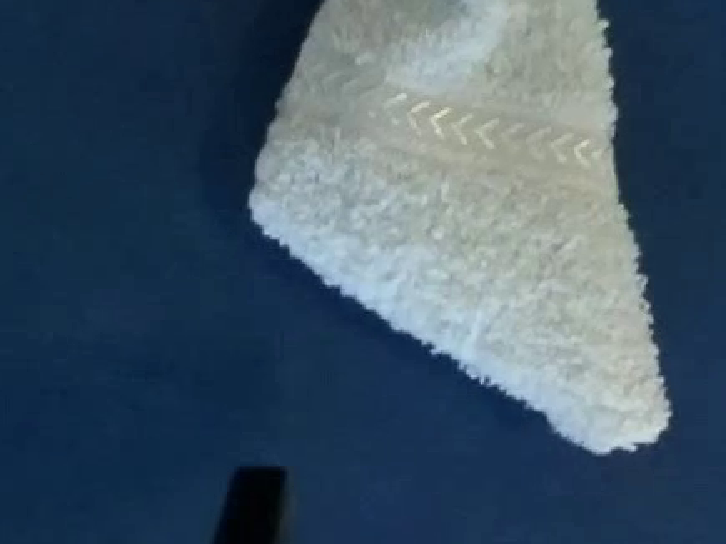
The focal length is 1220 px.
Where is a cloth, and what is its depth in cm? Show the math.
Location: (471, 129)
Edge pixels: (254, 175), (617, 115)
Apparent size = sqrt((617 - 254)**2 + (175 - 115)**2) = 368 px
True size ~ 9.5 cm
Distance = focal length * true size / apparent size = 1220 * 9.5 / 368 = 31.5 cm
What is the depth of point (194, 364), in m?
0.326
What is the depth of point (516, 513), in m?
0.339
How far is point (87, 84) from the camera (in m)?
0.310
